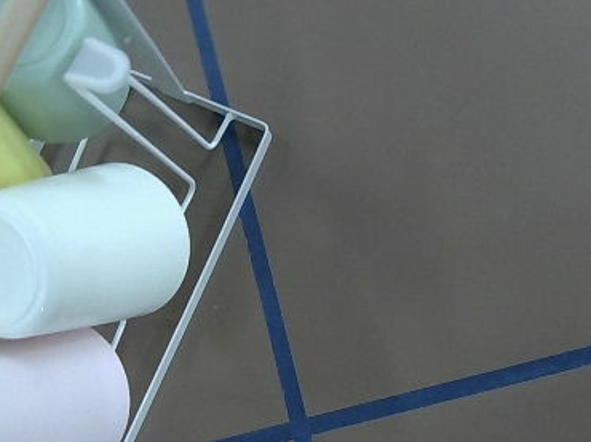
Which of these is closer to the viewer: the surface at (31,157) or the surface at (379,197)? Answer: The surface at (31,157).
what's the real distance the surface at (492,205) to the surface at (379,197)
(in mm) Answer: Around 66 millimetres.
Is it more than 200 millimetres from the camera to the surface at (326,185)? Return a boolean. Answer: True
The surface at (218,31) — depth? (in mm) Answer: Around 470 millimetres.
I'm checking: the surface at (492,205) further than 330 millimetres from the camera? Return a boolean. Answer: True
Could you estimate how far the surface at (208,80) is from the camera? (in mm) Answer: Around 463 millimetres.
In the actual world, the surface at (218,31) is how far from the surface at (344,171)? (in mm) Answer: Around 121 millimetres.
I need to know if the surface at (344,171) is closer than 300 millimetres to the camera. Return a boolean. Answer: False
